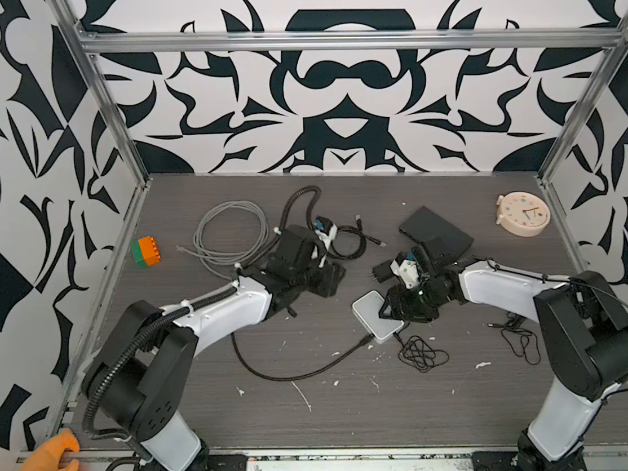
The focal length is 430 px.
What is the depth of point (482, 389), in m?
0.859
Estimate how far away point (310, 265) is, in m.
0.803
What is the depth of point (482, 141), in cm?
120.8
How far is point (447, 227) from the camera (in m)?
1.106
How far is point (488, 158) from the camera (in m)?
1.258
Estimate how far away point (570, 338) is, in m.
0.494
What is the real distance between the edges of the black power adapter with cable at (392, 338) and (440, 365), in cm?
11.1
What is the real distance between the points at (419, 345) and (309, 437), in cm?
29.3
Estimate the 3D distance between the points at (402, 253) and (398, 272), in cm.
4.2
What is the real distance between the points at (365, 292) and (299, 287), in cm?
26.4
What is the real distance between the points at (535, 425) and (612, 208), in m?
0.611
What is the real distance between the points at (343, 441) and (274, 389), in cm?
16.7
